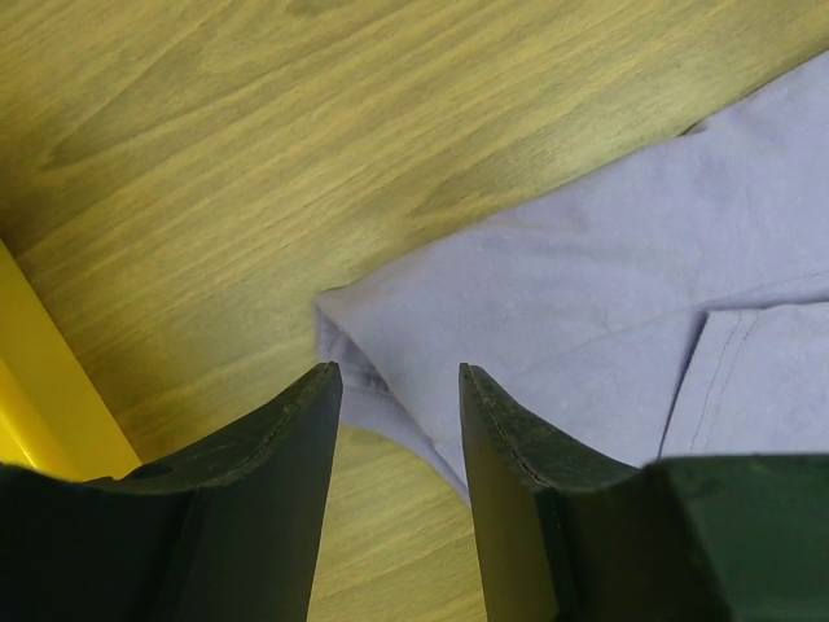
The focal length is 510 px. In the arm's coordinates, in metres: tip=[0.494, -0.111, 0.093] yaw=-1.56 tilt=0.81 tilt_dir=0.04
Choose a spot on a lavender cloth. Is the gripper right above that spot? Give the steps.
Lavender cloth: at (619, 297)
Spot straight below the gripper: (408, 348)
Offset right in the image: about 0.088 m
Offset up in the image: about 0.019 m
Image right, in the arm's axes = (cos(yaw), sin(yaw)) = (cos(-1.56), sin(-1.56)) = (0.011, -1.000)
Image up, in the arm's axes = (-sin(yaw), cos(yaw)) = (1.000, 0.011)
Move = offset right * image right + offset up * image up = 0.088 * (0.011, -1.000) + 0.019 * (1.000, 0.011) = (0.020, -0.088) m
New position = tip + move = (0.494, -0.111) + (0.020, -0.088) = (0.514, -0.199) m
Length of the move = sqrt(0.020^2 + (-0.088)^2) = 0.090 m
Lined up (within 0.02 m)? 0.090 >= 0.02, so no
